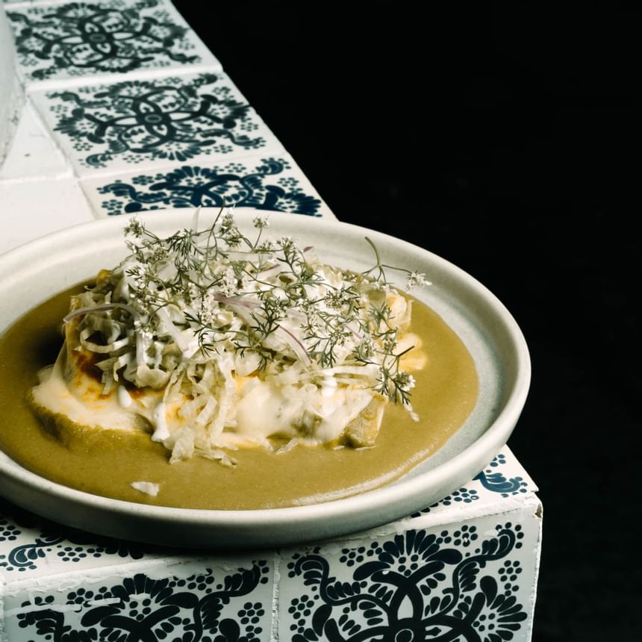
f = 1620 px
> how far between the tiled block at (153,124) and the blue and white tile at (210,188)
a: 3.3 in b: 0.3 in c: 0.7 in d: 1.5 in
a
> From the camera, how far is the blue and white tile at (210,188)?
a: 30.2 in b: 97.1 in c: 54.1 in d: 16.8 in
a
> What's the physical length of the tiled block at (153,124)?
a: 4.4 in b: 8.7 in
a
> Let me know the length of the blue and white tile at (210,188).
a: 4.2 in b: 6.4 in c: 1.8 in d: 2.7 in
a
